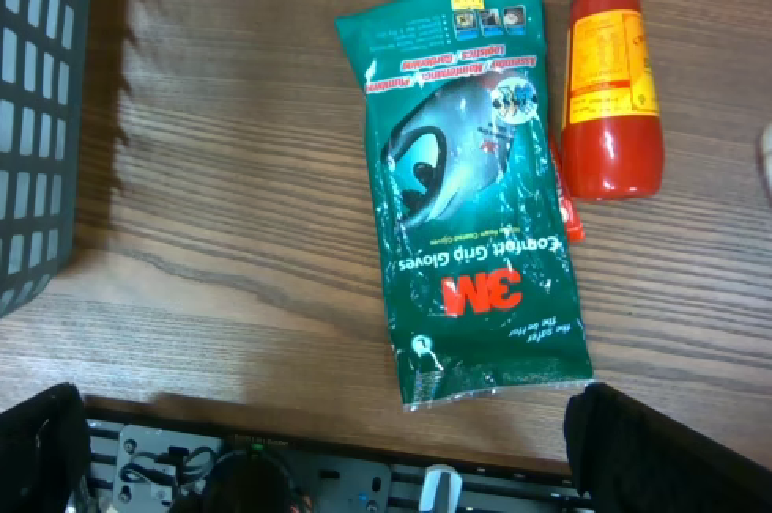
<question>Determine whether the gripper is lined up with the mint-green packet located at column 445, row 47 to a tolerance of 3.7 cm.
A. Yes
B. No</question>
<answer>B</answer>
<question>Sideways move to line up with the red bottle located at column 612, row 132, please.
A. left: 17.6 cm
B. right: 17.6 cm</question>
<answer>B</answer>
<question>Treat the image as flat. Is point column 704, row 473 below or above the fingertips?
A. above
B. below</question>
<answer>B</answer>
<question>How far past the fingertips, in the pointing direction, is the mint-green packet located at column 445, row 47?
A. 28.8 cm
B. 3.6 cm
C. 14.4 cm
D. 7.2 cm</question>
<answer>A</answer>
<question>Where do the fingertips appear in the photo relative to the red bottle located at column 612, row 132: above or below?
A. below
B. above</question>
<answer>A</answer>
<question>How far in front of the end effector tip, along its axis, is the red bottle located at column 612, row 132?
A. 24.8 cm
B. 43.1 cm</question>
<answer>A</answer>
